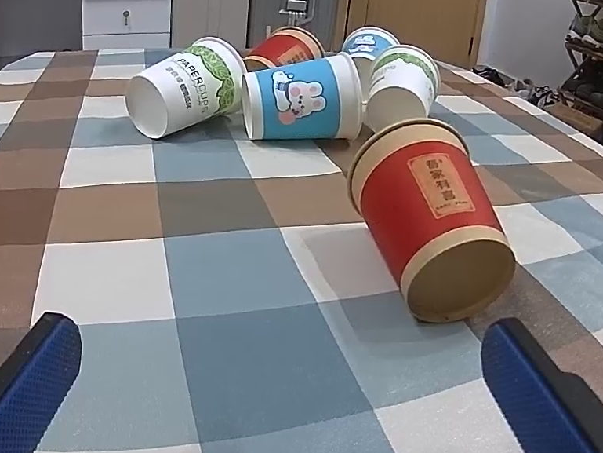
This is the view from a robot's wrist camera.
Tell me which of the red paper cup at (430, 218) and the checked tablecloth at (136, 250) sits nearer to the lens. Should be the red paper cup.
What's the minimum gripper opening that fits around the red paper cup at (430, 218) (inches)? Around 2.3 inches across.
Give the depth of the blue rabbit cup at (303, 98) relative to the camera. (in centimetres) Approximately 36.4 centimetres.
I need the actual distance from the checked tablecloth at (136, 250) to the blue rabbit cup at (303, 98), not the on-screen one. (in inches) Somewhere around 7.0 inches.
